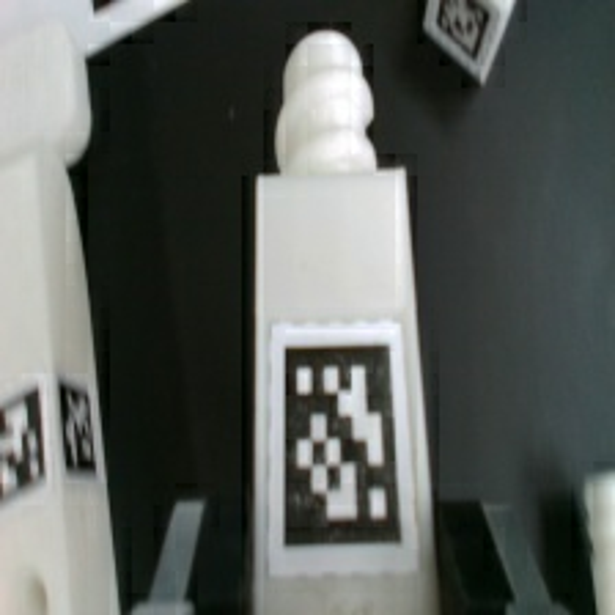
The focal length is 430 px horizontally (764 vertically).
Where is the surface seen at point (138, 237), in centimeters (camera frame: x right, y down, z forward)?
(-7.4, -1.6, 18.5)

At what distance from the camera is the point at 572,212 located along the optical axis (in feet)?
0.58

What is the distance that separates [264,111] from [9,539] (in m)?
0.13

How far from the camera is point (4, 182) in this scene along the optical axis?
163mm

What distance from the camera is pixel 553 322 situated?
0.556 ft

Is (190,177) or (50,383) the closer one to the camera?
(50,383)

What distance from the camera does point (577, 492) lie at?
6.28 inches

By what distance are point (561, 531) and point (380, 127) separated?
11.2 centimetres

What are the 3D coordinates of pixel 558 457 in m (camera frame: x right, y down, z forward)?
(0.092, 0.032, 0.162)

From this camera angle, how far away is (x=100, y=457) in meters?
0.16

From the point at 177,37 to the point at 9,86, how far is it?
0.07 m

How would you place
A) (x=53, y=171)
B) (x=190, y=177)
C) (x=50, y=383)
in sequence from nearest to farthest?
(x=50, y=383), (x=53, y=171), (x=190, y=177)

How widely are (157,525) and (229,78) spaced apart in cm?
11.1

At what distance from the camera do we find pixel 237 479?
0.17m

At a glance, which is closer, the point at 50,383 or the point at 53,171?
the point at 50,383

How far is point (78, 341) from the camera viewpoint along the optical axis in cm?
15.7

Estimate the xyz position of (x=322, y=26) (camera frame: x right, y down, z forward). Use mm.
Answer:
(5, -70, 196)

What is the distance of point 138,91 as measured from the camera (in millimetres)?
197

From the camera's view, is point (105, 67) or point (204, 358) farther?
point (105, 67)

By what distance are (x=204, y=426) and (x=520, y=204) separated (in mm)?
137

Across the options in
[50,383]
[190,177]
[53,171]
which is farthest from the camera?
[190,177]

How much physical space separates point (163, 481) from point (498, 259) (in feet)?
0.46

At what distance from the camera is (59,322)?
0.500 ft
